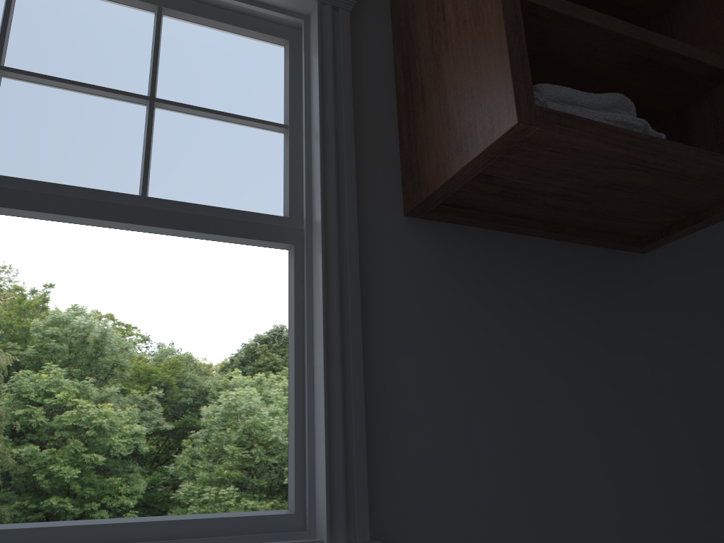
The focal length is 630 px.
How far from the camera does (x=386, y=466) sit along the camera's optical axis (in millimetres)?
1050

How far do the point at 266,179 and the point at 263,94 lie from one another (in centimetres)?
48

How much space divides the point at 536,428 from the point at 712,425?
0.50 m

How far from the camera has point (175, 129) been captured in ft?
9.73

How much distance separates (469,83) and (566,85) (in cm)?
34

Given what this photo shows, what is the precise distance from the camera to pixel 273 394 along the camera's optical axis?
13409 mm

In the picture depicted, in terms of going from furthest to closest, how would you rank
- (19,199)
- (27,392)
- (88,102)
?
(27,392) → (88,102) → (19,199)

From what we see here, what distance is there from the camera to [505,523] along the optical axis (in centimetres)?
111

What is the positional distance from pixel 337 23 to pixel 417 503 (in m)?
0.94

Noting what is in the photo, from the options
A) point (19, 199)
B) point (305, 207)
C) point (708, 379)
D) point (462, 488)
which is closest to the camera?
point (19, 199)

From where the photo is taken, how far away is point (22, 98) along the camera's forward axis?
274 centimetres

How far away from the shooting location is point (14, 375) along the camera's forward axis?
39.4 feet

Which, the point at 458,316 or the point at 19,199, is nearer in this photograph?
the point at 19,199

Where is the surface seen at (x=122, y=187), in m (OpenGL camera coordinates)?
(-1.06, 0.37, -2.77)

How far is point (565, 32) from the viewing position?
114cm

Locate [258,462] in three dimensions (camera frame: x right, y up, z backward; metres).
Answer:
(-2.11, -3.87, -12.75)

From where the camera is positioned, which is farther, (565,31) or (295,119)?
(295,119)

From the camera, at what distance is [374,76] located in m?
1.31

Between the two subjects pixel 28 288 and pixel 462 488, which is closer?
pixel 462 488

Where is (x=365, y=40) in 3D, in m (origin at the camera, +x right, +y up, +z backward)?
(0.01, 0.49, -1.33)

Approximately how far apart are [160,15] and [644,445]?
51.5 inches

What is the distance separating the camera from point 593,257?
4.65 feet

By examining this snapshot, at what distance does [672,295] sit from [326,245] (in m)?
0.89
